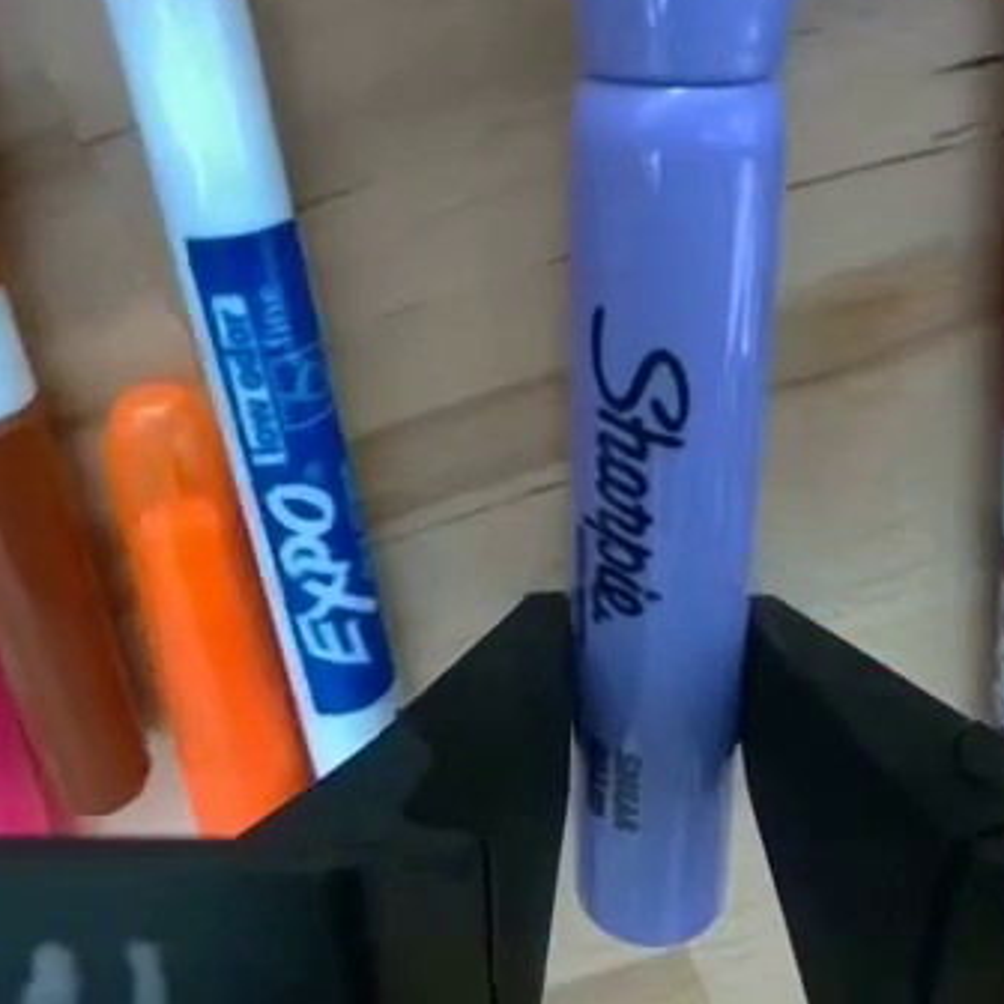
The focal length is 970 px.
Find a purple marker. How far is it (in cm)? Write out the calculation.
Pixel: (667, 380)
Edge pixels: (573, 439), (764, 441)
Size in the image = sqrt((764 - 573)**2 + (441 - 439)**2) = 191 px
Real size ~ 1.6 cm
Distance from the camera = focal length * real size / size in the image = 970 * 1.6 / 191 = 8.1 cm
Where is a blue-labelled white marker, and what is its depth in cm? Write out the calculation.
Pixel: (258, 380)
Edge pixels: (202, 355), (321, 326)
Size in the image = sqrt((321 - 202)**2 + (355 - 326)**2) = 122 px
Real size ~ 1.1 cm
Distance from the camera = focal length * real size / size in the image = 970 * 1.1 / 122 = 8.7 cm
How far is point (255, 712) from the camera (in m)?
0.100
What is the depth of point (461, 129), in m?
0.088
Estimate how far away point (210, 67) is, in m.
0.078
